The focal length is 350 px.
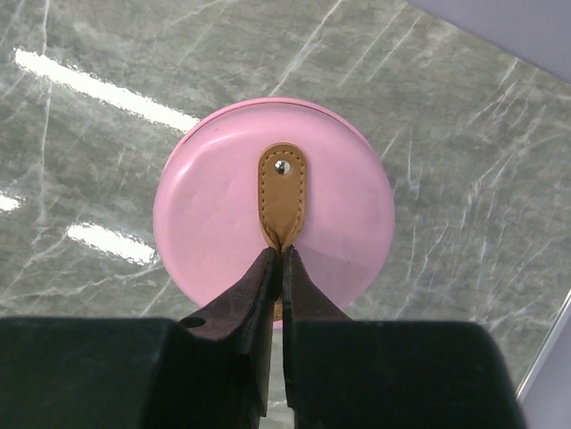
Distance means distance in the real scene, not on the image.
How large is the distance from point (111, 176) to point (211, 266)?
0.667 ft

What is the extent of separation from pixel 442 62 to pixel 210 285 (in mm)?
284

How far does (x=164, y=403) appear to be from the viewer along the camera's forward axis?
3.3 cm

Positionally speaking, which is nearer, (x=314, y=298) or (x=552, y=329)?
(x=314, y=298)

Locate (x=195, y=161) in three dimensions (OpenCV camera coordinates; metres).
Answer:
(-0.038, -0.020, 0.137)

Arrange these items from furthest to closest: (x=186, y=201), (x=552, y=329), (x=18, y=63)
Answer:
(x=552, y=329), (x=18, y=63), (x=186, y=201)

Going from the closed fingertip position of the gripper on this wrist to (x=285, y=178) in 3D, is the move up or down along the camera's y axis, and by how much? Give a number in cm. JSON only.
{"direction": "up", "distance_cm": 3.2}

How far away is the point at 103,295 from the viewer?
32.3 cm

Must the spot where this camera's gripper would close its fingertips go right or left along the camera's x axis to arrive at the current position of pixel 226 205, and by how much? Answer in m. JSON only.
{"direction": "left", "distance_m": 0.022}

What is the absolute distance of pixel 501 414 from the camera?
29 mm

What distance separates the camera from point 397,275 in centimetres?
34.3

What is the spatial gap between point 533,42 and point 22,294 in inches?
20.41

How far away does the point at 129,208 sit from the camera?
312 mm

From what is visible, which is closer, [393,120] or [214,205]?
[214,205]

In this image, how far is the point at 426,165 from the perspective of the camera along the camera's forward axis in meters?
0.326

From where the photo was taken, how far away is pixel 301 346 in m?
0.033

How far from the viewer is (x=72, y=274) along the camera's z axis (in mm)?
318

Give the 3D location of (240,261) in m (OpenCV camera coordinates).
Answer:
(-0.023, 0.021, 0.153)

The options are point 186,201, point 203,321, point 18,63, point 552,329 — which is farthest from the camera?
point 552,329

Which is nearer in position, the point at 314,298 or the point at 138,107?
the point at 314,298

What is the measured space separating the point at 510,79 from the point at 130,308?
411mm

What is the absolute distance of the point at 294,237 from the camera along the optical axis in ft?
0.476

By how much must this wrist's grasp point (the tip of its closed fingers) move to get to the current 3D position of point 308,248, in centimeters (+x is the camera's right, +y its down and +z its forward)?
(1.2, -0.3, 0.3)

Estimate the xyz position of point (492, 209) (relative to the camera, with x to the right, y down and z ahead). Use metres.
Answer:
(0.194, -0.003, 0.339)

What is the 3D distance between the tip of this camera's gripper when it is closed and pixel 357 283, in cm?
4.0

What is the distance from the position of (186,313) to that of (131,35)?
0.816 ft

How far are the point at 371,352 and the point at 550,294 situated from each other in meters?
0.426
